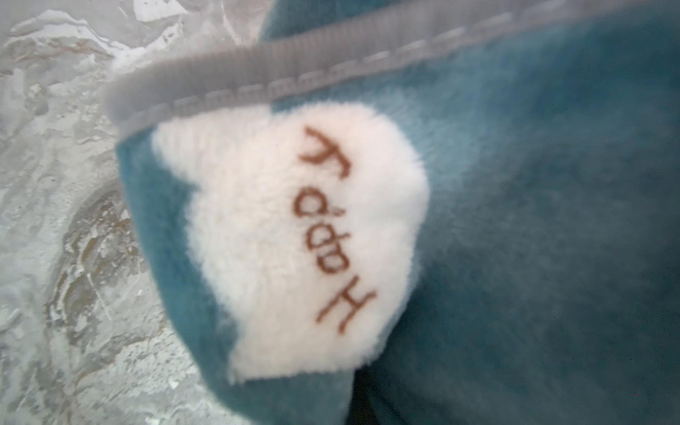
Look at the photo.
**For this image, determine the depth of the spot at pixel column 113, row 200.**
12.6 centimetres

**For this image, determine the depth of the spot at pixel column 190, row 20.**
12.9 centimetres

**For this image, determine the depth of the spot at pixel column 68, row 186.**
13.2 centimetres

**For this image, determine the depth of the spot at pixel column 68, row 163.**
13.3 centimetres

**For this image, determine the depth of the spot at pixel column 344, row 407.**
5.9 centimetres

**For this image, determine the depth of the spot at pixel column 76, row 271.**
12.6 centimetres

